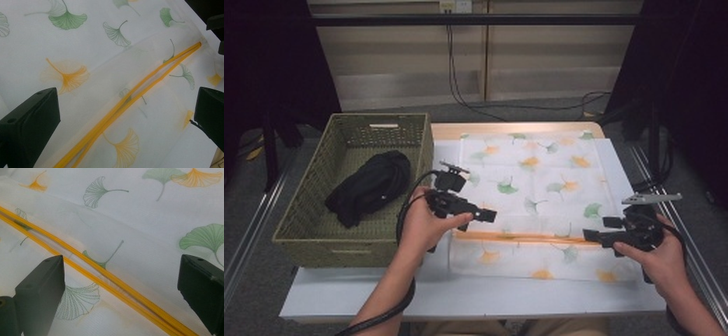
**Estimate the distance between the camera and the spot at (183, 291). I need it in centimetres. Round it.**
9

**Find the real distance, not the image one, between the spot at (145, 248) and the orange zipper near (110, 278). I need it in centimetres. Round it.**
5

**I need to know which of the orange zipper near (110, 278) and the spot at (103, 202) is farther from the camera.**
spot at (103, 202)

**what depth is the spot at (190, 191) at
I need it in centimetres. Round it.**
20

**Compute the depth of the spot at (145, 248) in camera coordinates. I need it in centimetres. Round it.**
18

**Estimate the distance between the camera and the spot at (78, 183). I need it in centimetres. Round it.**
25

